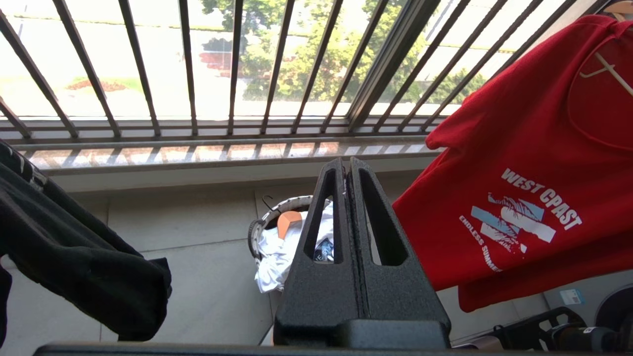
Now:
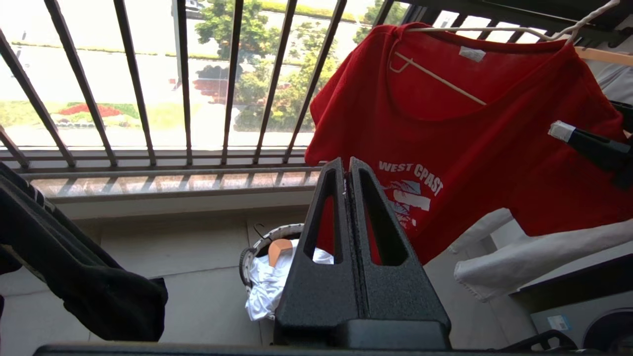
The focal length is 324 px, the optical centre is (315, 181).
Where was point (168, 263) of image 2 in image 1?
[176, 236]
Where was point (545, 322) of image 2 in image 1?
[557, 296]
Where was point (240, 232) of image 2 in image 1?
[248, 204]
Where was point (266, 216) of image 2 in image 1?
[274, 188]
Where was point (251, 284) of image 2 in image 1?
[260, 256]
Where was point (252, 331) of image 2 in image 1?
[262, 302]
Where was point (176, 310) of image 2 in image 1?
[185, 282]
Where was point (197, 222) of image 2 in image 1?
[204, 195]
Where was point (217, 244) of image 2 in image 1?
[225, 217]
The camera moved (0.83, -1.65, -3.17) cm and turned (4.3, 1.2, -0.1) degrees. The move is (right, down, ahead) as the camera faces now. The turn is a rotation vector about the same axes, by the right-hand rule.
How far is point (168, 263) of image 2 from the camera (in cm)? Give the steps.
In image 1: (176, 236)
Lens distortion: small
Corrected for the turn = (176, 236) rotated by (-4.3, -1.2, 0.1) degrees = (165, 262)
Shift in x = 165 - 168 = -3 px, too small to triangulate
Depth by eye ≈ 131.4 cm
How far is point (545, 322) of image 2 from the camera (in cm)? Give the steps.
In image 1: (557, 296)
Lens distortion: small
Corrected for the turn = (557, 296) rotated by (-4.3, -1.2, 0.1) degrees = (553, 323)
Shift in x = 553 - 545 = 8 px, too small to triangulate
Depth by eye ≈ 151.1 cm
